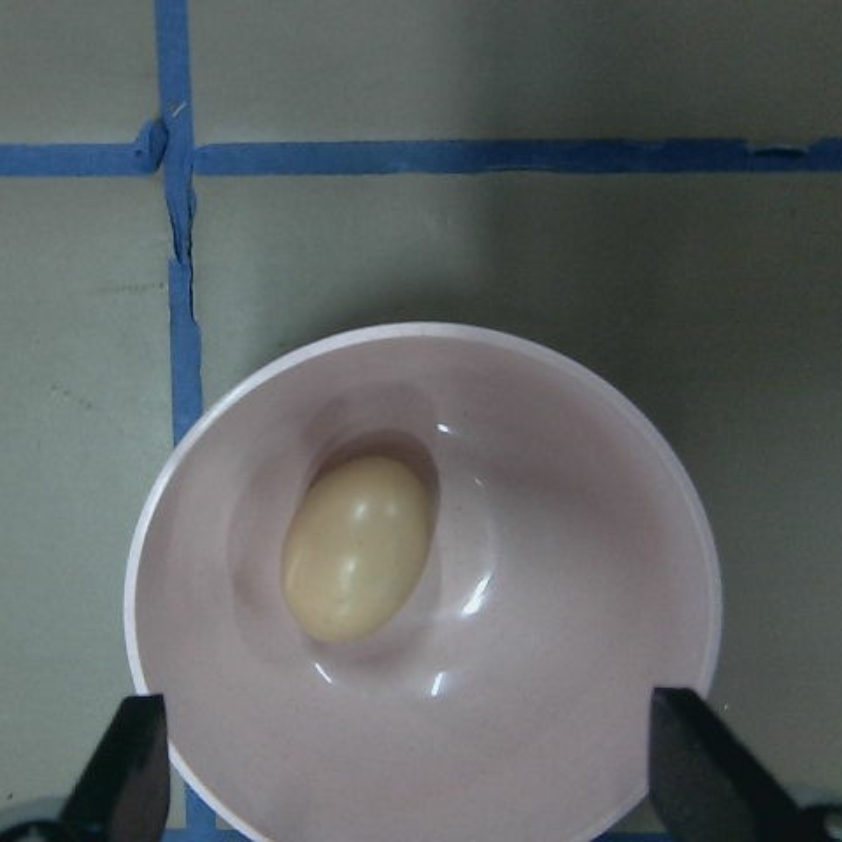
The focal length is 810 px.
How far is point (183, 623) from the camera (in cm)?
22.5
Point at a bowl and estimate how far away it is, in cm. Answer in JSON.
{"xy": [485, 718], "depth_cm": 25.3}
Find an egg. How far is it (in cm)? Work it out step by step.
Position in the image: (360, 530)
Endpoints: (314, 638), (397, 462)
Size in the image = sqrt((397 - 314)^2 + (638 - 462)^2) = 195 px
Actual size ≈ 5.9 cm
Depth = focal length * actual size / size in the image = 810 * 5.9 / 195 = 24.5 cm
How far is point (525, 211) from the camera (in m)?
0.255
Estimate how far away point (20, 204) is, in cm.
25.7
